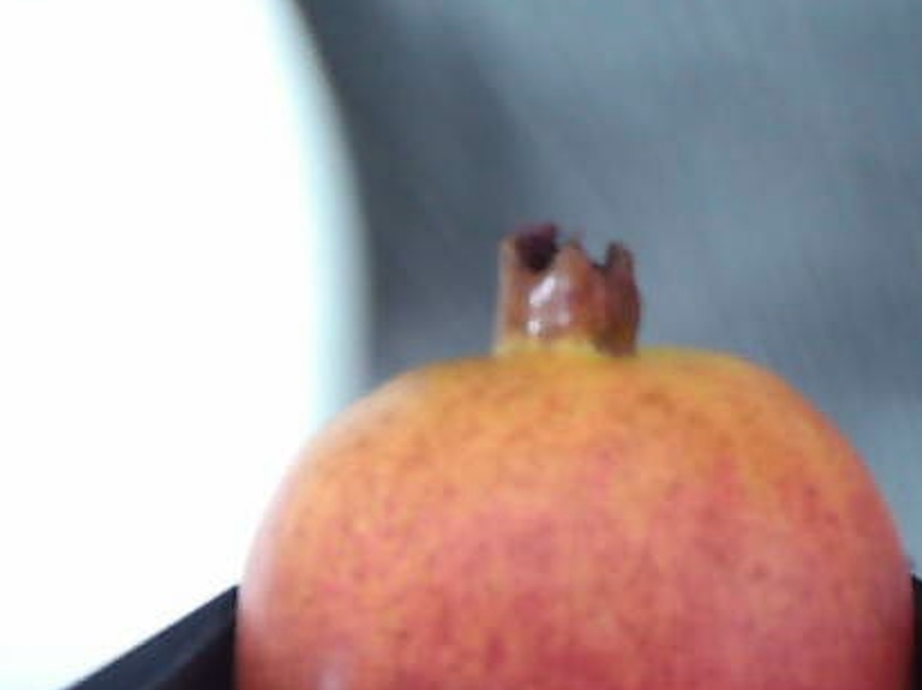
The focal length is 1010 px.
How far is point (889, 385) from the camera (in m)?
0.177
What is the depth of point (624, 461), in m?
0.093
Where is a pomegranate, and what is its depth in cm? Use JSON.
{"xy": [574, 628], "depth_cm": 8.6}
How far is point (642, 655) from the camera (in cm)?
8.5
